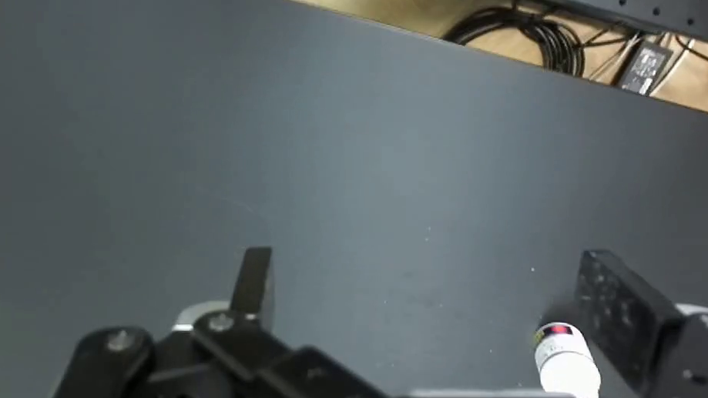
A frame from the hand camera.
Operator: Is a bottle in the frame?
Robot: yes
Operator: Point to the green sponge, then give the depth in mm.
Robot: I don't see a green sponge.
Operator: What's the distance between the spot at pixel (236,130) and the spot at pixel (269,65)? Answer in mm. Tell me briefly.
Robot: About 86 mm.
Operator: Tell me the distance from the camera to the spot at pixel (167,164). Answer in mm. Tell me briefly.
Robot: Approximately 679 mm.
